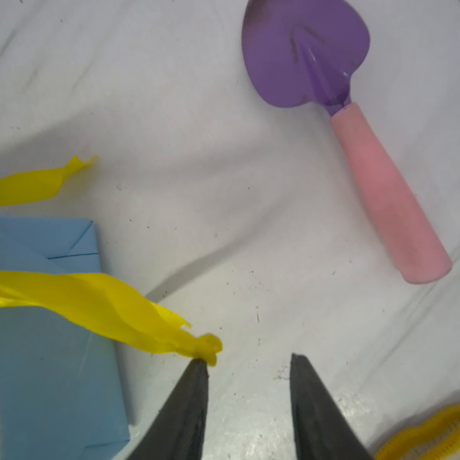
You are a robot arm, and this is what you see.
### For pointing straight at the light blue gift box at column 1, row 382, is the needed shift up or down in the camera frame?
Down.

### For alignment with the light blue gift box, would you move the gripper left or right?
Left.

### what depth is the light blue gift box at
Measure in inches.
4 inches.

